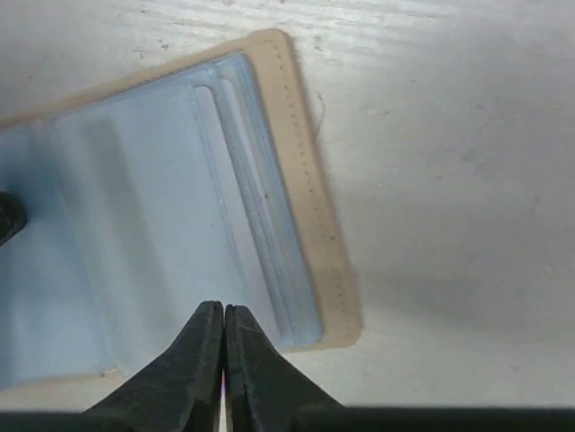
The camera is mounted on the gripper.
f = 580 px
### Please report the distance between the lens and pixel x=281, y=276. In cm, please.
19.8 cm

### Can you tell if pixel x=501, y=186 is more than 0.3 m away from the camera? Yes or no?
No

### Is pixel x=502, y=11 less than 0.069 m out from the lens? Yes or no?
No

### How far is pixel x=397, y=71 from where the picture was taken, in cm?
17.7 cm

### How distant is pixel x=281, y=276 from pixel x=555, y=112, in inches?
3.8 in

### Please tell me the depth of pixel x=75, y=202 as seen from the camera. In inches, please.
8.0 in

